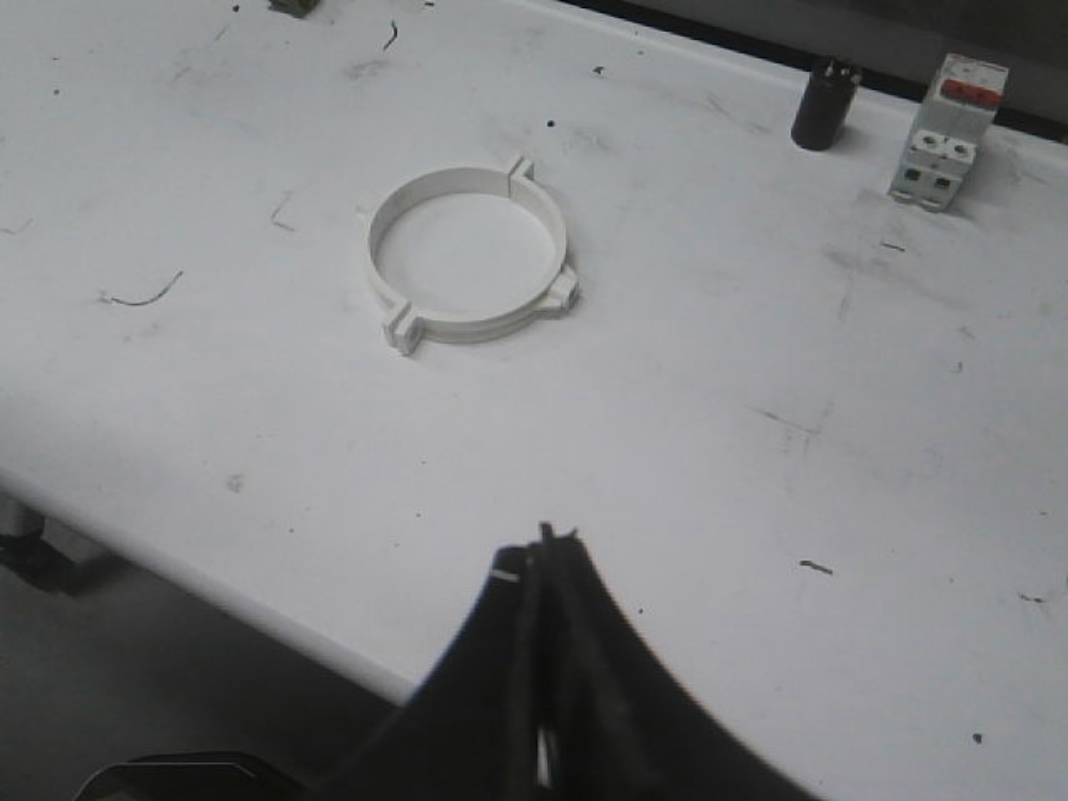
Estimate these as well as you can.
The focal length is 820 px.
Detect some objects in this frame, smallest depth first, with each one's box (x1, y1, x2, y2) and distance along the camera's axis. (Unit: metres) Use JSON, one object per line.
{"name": "white plastic ring", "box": [367, 157, 577, 355], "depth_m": 0.450}
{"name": "white circuit breaker", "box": [889, 53, 1008, 212], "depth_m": 0.463}
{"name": "black cylinder", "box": [791, 57, 863, 150], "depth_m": 0.504}

